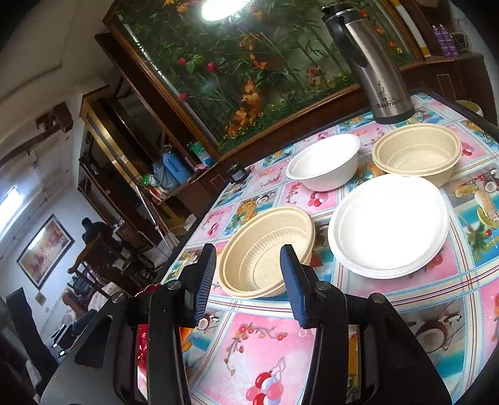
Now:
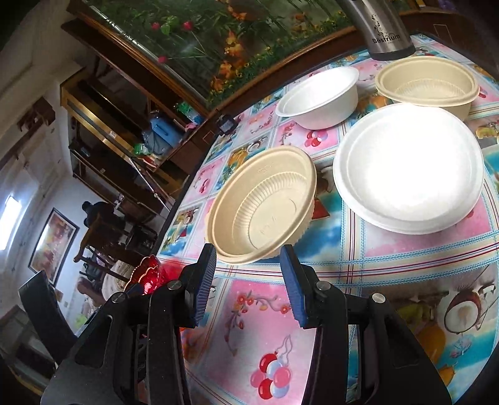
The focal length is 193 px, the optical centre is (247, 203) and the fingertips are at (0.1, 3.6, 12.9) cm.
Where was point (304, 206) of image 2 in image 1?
[303, 257]
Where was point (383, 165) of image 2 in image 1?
[370, 225]
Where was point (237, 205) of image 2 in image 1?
[245, 251]
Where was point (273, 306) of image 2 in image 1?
[271, 334]
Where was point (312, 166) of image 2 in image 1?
[312, 224]
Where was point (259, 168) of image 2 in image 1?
[268, 222]
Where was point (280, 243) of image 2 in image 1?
[281, 284]
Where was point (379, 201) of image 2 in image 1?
[362, 255]
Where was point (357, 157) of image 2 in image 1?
[349, 219]
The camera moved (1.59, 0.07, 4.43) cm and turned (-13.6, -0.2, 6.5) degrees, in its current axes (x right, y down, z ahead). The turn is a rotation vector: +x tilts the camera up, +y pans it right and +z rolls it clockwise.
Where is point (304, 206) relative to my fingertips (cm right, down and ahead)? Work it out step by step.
Same point in image 1: (303, 257)
Lens distortion: small
Without the rotation = (303, 257) rotated by (13.6, 0.2, -6.5) degrees = (305, 204)
Shift in y = 204 - 206 = -2 px, too small to triangulate
Depth ≈ 14.8 cm
Right of the camera = (x - centre x) * depth / focal length = (304 - 247) * 14.8 / 193 = 4.4 cm
Down from the camera = (y - centre y) * depth / focal length = (206 - 203) * 14.8 / 193 = 0.2 cm
Offset = (right, down, depth) - fingertips = (4.4, 0.2, 14.8) - (0.1, 3.6, 12.9) = (4.3, -3.4, 1.9) cm
Between the fingers? no
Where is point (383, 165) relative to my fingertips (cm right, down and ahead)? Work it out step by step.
Same point in image 1: (370, 225)
Lens distortion: too large to triangulate
Depth ≈ 14.7 cm
Right of the camera ≈ 13.0 cm
Down from the camera ≈ -3.7 cm
Offset = (right, down, depth) - fingertips = (13.0, -3.7, 14.7) - (0.1, 3.6, 12.9) = (12.9, -7.3, 1.8) cm
Between the fingers? no
